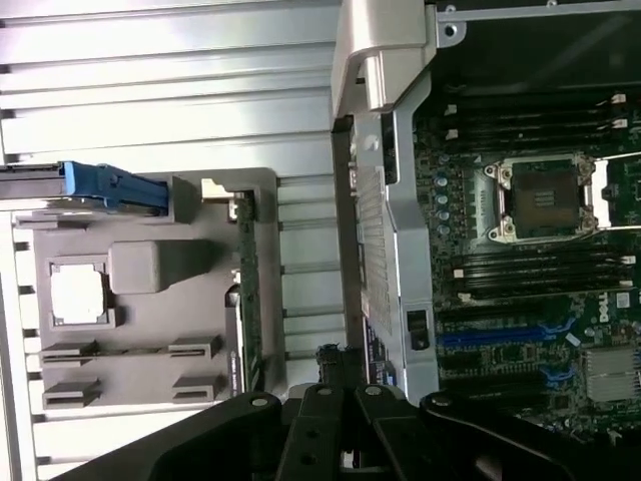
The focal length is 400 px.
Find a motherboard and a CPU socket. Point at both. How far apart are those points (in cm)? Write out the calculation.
Motherboard: pixel (528, 179), depth ≈ 34.1 cm
CPU socket: pixel (544, 204), depth ≈ 34.2 cm
Difference in the image plane ≈ 2.6 cm
Depth difference = 34.2 − 34.1 = 0.1 cm
Distance = √(difference in the image plane² + depth difference²) = √(2.6² + 0.1²) = 2.6 cm
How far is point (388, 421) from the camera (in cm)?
9.0
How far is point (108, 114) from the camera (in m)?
0.355
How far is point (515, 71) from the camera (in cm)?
29.7
